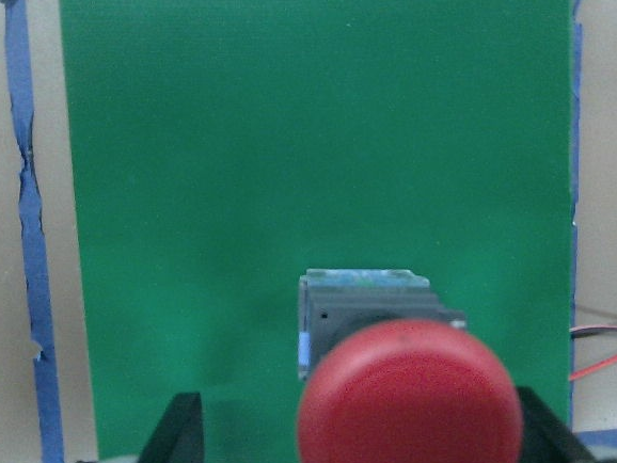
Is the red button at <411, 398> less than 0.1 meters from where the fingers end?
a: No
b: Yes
b
